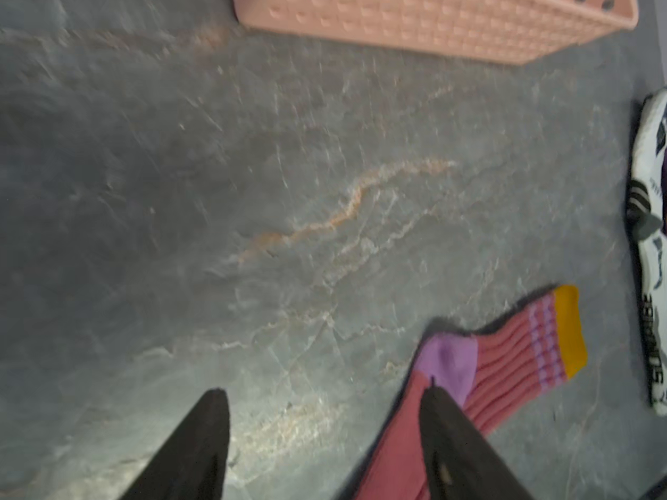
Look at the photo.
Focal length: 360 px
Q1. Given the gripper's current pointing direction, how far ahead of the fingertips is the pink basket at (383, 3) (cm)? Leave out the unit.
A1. 14.2

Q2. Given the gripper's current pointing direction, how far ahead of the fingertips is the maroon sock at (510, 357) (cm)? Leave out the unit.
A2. 13.1

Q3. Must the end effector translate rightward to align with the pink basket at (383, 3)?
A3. Yep

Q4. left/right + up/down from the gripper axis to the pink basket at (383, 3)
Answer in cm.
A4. right 3.3, up 9.2

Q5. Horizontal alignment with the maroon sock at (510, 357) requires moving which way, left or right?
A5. right

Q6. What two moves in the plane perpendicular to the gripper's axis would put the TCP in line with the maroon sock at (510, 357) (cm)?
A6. right 14.6, down 12.9

